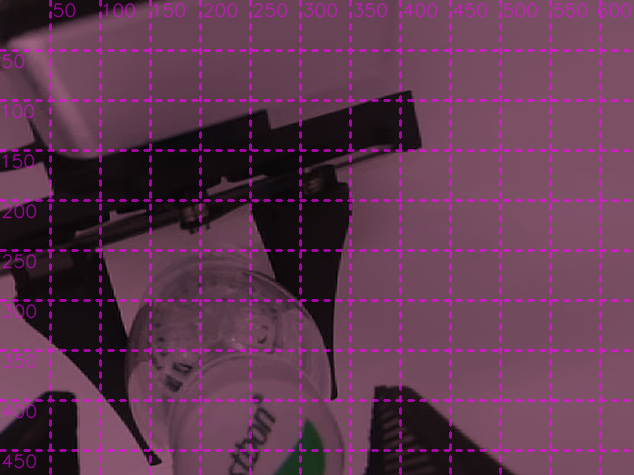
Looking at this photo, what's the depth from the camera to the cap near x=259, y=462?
4.6 in

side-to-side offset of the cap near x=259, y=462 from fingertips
Right by 0.2 in

